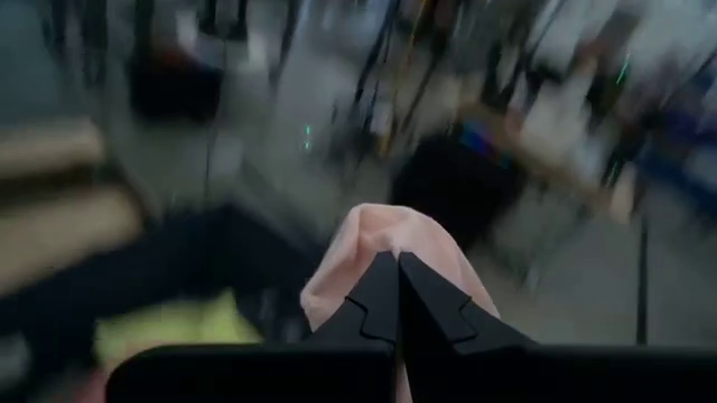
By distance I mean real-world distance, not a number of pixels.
Point (340,132) and point (313,151) are 0.40 m apart.
Straight-line distance, point (694,240) to point (202,129): 4.23 m.
The range from the camera to point (340,132) is 2.73 m.
From where the picture was taken, point (313,151) is about 2.42 m away.
The vector from point (558,103) to point (484,324) has a length of 2.20 m.
From the lens, point (694,240) is about 3.28 m away.
The distance between the lens and point (202,129) is 2.17 m.
